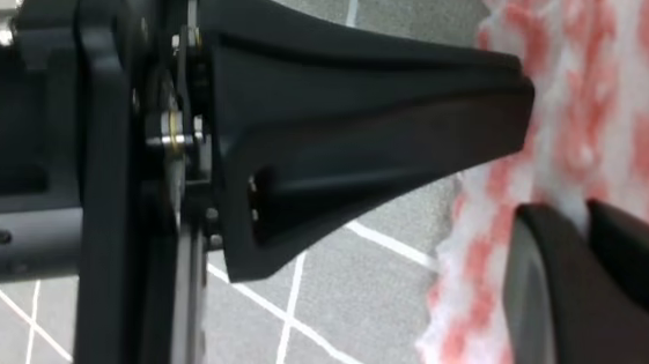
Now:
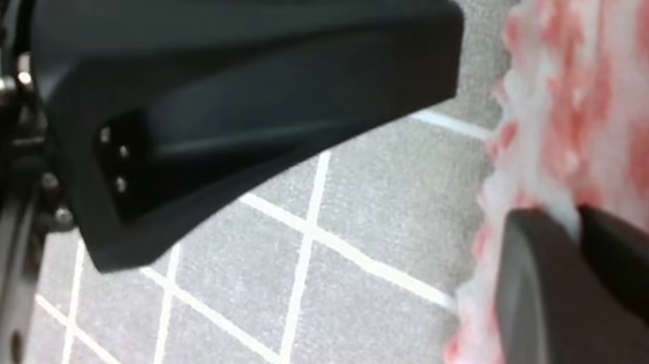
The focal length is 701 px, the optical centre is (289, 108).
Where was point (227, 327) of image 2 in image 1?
[241, 290]
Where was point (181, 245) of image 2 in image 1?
hidden
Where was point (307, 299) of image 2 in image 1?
[309, 263]
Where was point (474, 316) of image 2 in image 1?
[452, 268]
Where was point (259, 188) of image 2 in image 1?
hidden
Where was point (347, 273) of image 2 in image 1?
[344, 239]
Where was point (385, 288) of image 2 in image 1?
[376, 251]
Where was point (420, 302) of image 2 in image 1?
[404, 261]
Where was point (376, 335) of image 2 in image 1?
[368, 291]
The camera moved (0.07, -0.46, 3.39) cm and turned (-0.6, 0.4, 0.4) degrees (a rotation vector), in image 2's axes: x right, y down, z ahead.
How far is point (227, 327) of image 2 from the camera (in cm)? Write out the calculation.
In image 1: (241, 290)
Lens distortion: small
Without the rotation = (241, 290) rotated by (0.6, -0.4, -0.4) degrees = (237, 283)
Shift in y = 283 − 327 = -44 px
Pixels from centre = 283 − 108 = 175 px
Depth = (focal length × move down − pixels from centre × move ahead) ÷ shift = (701 × (-0.46) − 175 × 3.39) ÷ (-44) = (-322.46 − 593.25) ÷ (-44) = -915.71 ÷ (-44) = 20.8 cm
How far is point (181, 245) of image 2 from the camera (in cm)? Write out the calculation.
In image 1: hidden, so can't triangulate
Depth by eye ≈ 22.1 cm
